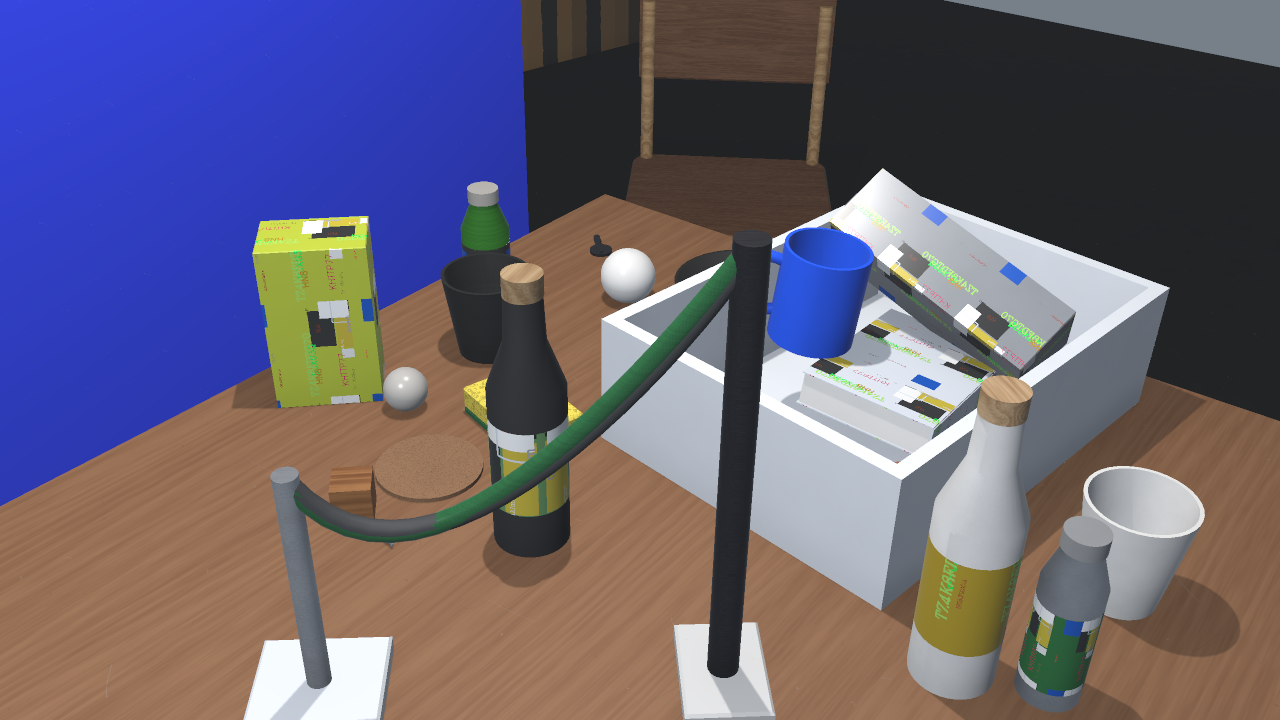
The distance from the camera to the mug at (818, 293) comes out to 101.4 centimeters.
The estimated depth of pixel (1046, 310) from the camera is 103.7 centimeters.
The distance between the lens and the bottle at (1065, 617) is 78.9 centimeters.
